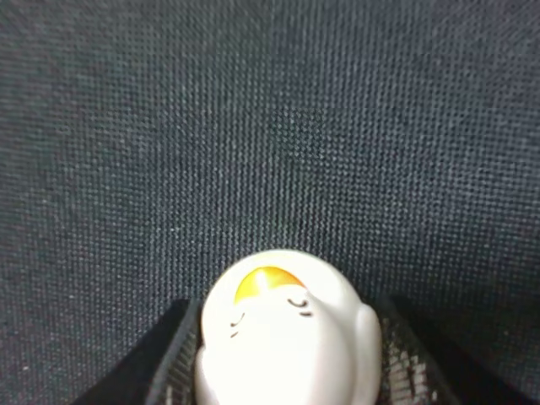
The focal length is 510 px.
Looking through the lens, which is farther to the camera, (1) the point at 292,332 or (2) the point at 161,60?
(2) the point at 161,60

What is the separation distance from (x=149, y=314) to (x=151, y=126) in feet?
0.193

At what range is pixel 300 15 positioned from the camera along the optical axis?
0.459 feet

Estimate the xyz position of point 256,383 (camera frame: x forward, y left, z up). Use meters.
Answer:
(0.092, 0.003, -0.032)

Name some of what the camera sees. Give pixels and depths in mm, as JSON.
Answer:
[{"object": "lid", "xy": [282, 338], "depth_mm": 95}]

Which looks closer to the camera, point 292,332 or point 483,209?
point 292,332

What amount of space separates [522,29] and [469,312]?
8.0 centimetres

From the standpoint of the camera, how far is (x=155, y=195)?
15.5 centimetres

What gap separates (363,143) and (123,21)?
75 millimetres

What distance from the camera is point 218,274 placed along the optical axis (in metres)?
0.159

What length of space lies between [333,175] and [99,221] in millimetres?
73

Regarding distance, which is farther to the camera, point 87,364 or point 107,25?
point 87,364

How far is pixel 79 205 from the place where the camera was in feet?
0.520

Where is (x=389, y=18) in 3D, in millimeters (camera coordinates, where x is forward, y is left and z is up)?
(138, -31, 49)

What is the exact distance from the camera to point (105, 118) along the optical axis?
0.152m

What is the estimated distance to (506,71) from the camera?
0.138 meters

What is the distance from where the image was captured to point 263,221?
0.154 metres

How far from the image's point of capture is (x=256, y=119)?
14.7cm
